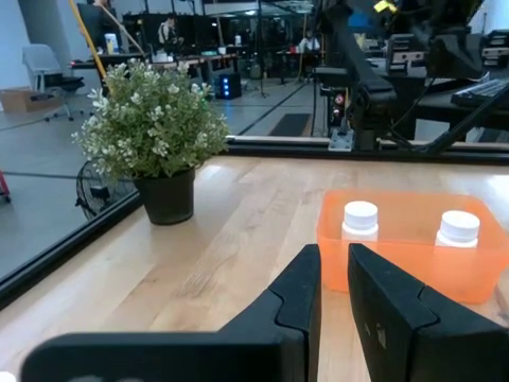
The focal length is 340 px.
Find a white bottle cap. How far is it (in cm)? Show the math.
Location: (358, 210)
Edges: (344, 215), (376, 219)
Size in the image = √((376 − 344)² + (219 − 215)²) = 32 px
Actual size ≈ 3.3 cm
Depth = focal length × actual size ÷ size in the image = 340 × 3.3 ÷ 32 = 35.1 cm
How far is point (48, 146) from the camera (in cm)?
331.5
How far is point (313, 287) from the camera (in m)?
0.075
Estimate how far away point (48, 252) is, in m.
0.401
